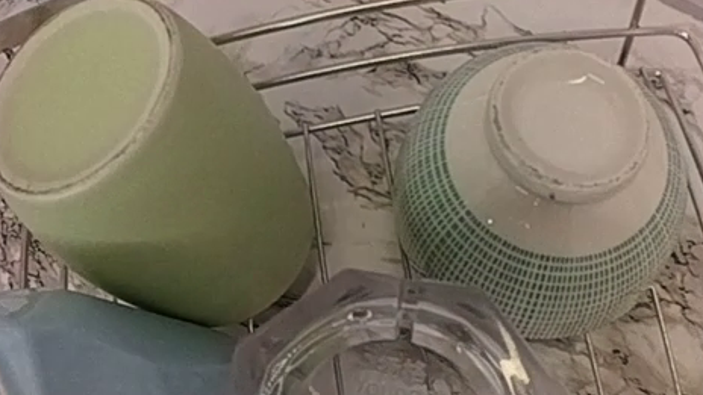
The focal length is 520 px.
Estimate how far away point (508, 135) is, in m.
0.143
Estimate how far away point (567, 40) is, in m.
0.248
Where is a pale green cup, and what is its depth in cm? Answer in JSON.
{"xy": [141, 159], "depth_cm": 9.7}
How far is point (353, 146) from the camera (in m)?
0.235
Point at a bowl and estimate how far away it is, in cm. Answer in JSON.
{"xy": [538, 197], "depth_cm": 14.3}
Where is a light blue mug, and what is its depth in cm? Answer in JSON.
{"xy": [67, 388], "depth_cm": 7.6}
